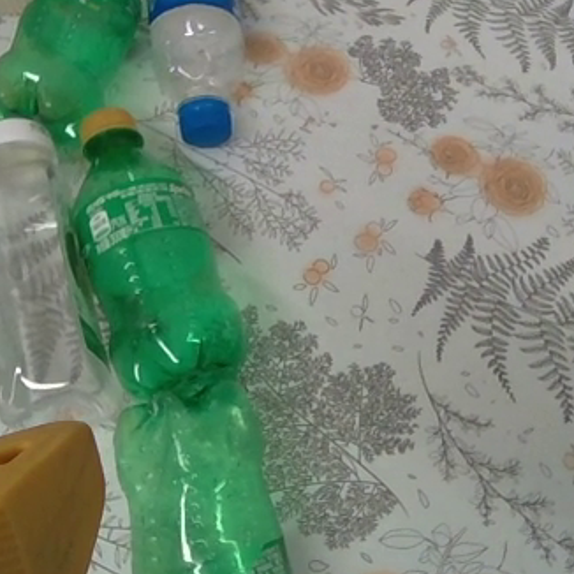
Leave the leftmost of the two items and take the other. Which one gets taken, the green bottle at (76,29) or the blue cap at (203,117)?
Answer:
The blue cap.
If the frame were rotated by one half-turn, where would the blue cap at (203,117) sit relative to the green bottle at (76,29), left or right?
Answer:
Left.
